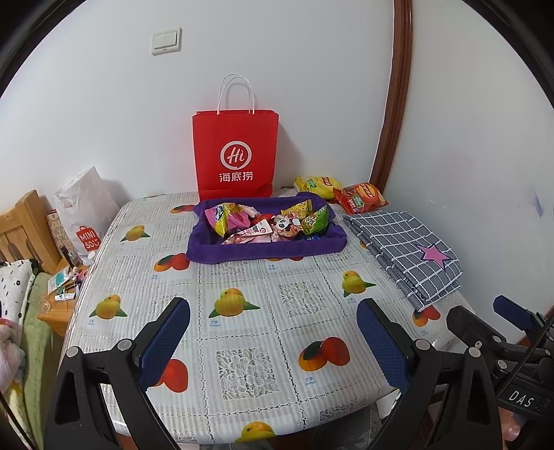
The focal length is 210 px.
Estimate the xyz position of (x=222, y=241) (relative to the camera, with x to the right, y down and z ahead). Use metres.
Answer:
(-0.116, 0.002, 0.481)

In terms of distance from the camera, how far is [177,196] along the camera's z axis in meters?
0.654

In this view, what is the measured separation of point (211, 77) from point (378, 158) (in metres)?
0.691

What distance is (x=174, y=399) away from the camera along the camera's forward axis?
20.4cm

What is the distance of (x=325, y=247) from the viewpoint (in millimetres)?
462

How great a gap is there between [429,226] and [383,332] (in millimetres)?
717

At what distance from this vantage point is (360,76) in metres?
0.533

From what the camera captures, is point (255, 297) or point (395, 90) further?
point (395, 90)

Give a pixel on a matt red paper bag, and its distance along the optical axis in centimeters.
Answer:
(235, 156), 53.8 centimeters

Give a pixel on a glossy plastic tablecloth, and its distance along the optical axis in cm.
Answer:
[242,312], 33.9 cm

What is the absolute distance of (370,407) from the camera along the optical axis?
0.227m

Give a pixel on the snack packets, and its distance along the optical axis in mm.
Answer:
(262, 224), 467 mm

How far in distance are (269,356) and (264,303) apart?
100mm

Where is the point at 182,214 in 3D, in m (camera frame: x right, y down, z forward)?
(-0.258, -0.074, 0.569)

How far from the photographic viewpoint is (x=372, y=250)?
478 mm

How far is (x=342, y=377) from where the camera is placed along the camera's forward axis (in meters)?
0.252

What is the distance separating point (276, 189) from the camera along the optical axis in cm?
73.9

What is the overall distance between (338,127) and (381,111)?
0.702 feet

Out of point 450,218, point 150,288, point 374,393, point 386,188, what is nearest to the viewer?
point 374,393

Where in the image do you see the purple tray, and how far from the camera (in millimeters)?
(266, 248), 434 millimeters

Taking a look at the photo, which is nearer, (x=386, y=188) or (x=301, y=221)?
(x=301, y=221)
